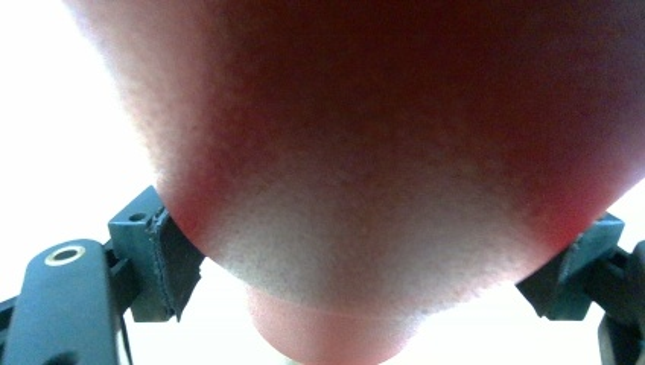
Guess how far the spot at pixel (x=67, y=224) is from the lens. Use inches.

Close to 6.3 in.

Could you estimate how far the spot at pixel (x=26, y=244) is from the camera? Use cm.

That's 15.2 cm.

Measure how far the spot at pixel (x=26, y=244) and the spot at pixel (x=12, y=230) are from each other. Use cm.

The distance is about 1.0 cm.

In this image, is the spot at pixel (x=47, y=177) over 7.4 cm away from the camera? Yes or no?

yes

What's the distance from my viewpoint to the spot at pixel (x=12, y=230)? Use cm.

15.3 cm.

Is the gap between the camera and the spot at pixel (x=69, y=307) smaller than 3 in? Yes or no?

yes

